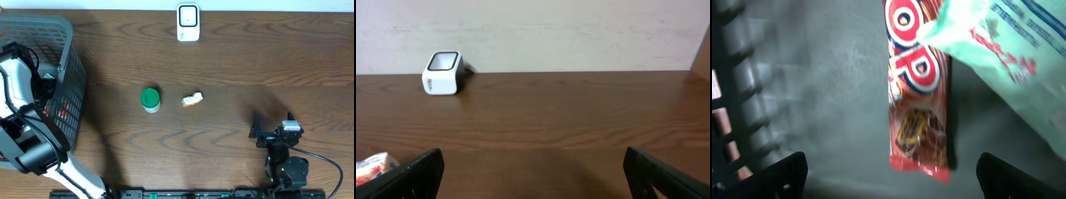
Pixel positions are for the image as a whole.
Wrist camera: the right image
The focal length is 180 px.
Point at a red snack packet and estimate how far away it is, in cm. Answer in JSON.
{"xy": [919, 99], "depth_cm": 12.7}
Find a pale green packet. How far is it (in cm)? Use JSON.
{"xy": [1011, 49], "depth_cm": 9.6}
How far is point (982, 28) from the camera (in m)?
0.095
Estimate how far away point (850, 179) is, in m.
0.180
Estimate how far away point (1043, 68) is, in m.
0.098
